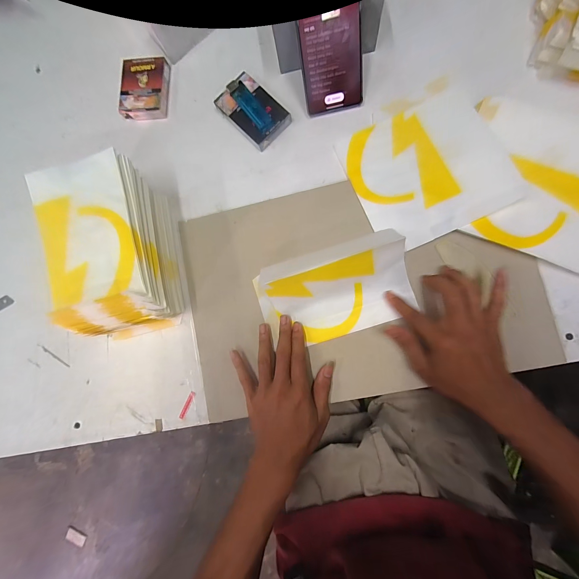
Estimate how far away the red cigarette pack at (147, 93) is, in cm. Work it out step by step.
Endpoints: (144, 57), (144, 120)
Actual span ~ 9.5 cm
Span in pixels = 120 - 57 = 63 px
Focal length ~ 280 px
Distance = focal length * actual span / span in pixels = 280 * 9.5 / 63 = 42.2 cm
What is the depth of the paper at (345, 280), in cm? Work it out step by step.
Endpoints: (262, 317), (407, 271)
Actual span ~ 19.1 cm
Span in pixels = sqrt((407 - 262)**2 + (317 - 271)**2) = 152 px
Distance = focal length * actual span / span in pixels = 280 * 19.1 / 152 = 35.2 cm
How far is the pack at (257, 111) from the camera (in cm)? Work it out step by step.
Endpoints: (227, 84), (279, 134)
Actual span ~ 10.2 cm
Span in pixels = sqrt((279 - 227)**2 + (134 - 84)**2) = 72 px
Distance = focal length * actual span / span in pixels = 280 * 10.2 / 72 = 39.7 cm
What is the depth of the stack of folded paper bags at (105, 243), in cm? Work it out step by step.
Endpoints: (93, 155), (125, 337)
Actual span ~ 24.0 cm
Span in pixels = sqrt((125 - 93)**2 + (337 - 155)**2) = 185 px
Distance = focal length * actual span / span in pixels = 280 * 24.0 / 185 = 36.3 cm
